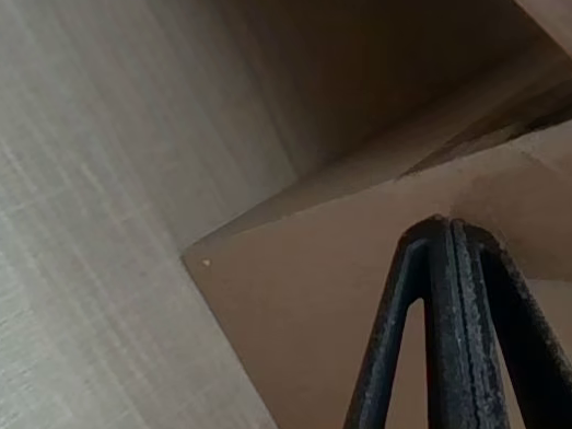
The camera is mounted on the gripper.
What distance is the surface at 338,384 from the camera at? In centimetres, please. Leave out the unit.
17.7

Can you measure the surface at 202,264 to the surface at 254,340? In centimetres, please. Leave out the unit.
2.6

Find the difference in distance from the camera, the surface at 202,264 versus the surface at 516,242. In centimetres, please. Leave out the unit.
7.7

